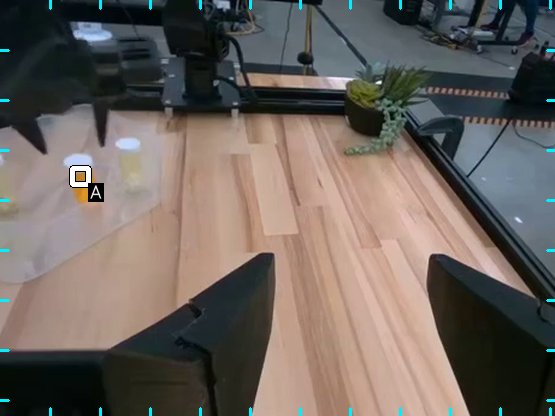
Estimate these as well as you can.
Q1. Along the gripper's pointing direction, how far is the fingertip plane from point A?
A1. Approximately 30.5 centimeters.

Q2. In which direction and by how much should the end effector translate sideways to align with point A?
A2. Left by 27.3 centimeters.

